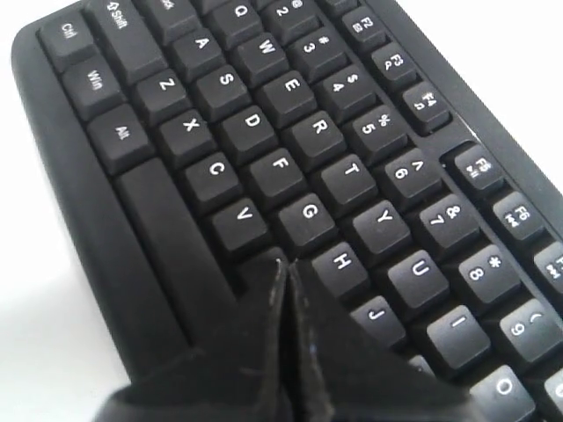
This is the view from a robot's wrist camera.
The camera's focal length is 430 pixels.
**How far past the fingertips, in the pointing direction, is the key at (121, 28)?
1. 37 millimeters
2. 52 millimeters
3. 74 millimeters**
3

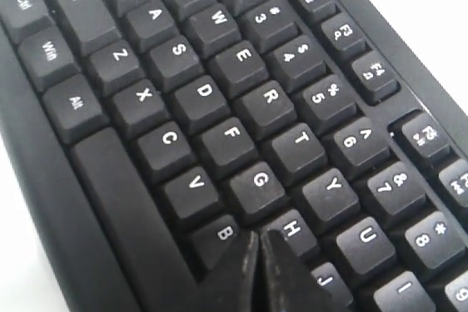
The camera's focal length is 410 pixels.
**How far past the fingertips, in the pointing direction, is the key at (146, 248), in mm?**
12 millimeters

